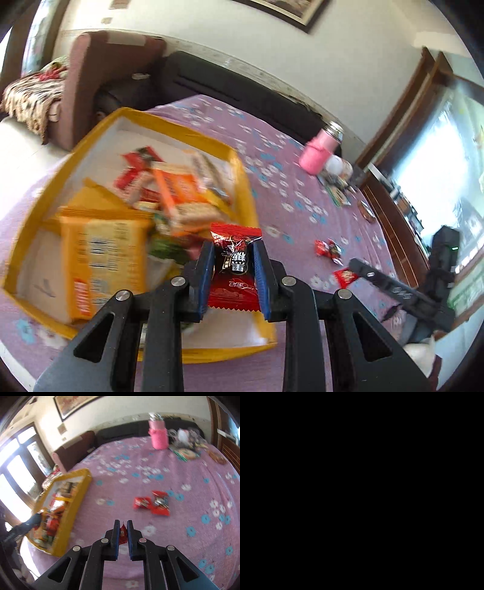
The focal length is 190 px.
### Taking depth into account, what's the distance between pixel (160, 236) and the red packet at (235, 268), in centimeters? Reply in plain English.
Just about 8.3 cm.

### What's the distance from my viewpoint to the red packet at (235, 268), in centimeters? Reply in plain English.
The camera is 11.1 cm from the red packet at (235, 268).

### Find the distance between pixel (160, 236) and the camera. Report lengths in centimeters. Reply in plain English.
Maybe 15.8 cm.

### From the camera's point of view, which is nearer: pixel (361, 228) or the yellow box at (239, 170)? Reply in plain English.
The yellow box at (239, 170), it seems.

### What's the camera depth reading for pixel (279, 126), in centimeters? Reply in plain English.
It's roughly 147.1 cm from the lens.

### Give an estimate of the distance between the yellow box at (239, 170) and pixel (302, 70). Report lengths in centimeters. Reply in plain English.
It comes to 166.9 cm.

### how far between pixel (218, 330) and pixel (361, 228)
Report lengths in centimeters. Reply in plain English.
My estimate is 52.7 cm.

